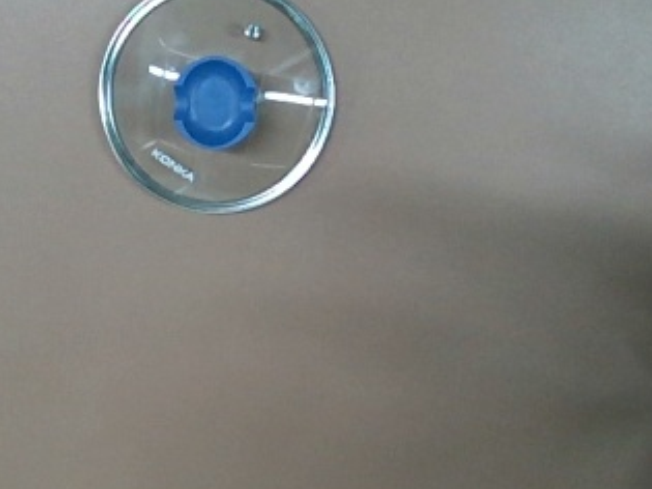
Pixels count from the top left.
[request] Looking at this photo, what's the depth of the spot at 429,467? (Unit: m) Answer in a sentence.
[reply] The spot at 429,467 sits 0.675 m from the camera.
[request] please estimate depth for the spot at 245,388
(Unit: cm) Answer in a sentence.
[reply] Seen from the camera, the spot at 245,388 lies at a depth of 64.1 cm.
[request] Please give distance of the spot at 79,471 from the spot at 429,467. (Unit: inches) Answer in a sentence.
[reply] distance from the spot at 79,471 to the spot at 429,467 is roughly 11.3 in
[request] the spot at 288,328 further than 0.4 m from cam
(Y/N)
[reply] Y
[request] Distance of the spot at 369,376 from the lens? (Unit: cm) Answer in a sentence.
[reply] In camera coordinates, the spot at 369,376 has a depth of 65.0 cm.
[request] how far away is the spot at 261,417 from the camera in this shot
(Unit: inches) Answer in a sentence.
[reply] The distance between the lens and the spot at 261,417 is 25.5 in.
